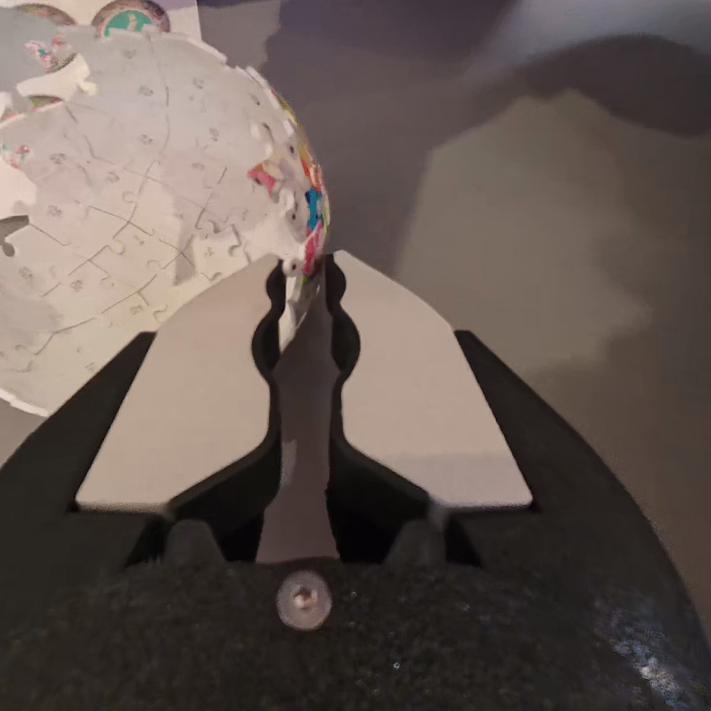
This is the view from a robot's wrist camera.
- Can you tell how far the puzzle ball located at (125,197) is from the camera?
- ~16.8 cm
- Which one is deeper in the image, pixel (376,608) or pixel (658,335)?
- pixel (658,335)
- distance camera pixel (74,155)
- ~15.2 cm
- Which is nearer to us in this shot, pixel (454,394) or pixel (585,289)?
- pixel (454,394)
